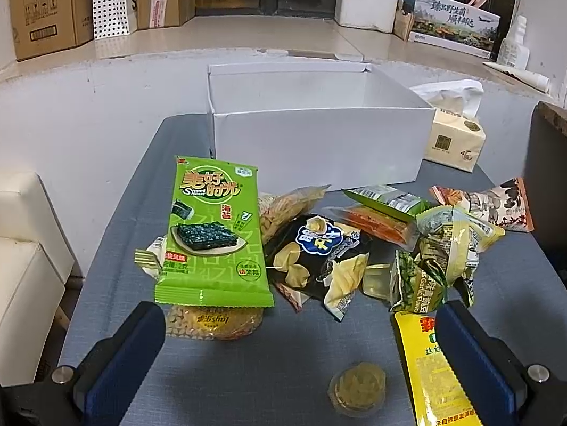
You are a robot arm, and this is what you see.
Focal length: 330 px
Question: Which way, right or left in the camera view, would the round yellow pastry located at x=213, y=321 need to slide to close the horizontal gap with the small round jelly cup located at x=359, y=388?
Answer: right

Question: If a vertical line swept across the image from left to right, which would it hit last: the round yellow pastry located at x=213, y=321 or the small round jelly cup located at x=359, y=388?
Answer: the small round jelly cup

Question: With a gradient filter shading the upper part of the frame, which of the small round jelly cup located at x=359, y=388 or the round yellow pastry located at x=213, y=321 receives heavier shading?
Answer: the round yellow pastry

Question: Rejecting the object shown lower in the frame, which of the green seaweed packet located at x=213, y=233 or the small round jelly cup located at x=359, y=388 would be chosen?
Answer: the green seaweed packet

